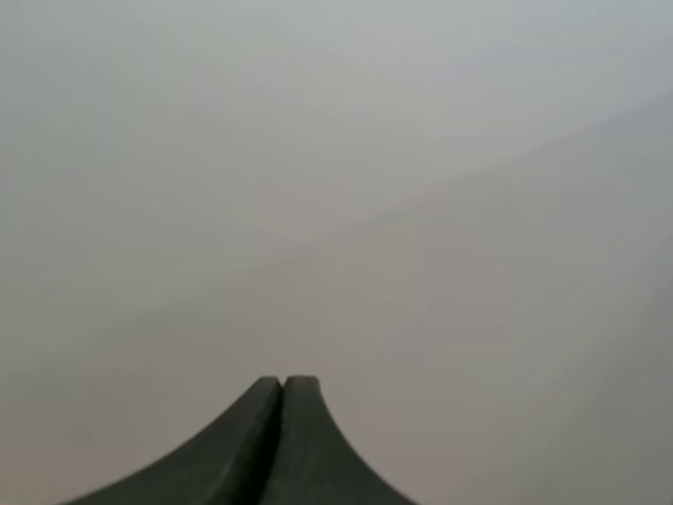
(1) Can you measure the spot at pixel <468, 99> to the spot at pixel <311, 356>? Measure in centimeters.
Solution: 27.2
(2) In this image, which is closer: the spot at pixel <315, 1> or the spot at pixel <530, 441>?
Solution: spot at pixel <315, 1>
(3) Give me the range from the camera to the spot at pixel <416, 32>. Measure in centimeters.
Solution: 43.9
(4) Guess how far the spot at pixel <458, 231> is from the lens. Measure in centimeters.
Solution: 46.8
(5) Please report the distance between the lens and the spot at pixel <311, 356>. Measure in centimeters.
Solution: 48.0
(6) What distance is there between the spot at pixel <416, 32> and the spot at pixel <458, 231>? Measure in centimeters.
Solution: 17.7
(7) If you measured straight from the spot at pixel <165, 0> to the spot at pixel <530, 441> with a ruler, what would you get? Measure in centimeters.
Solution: 52.1
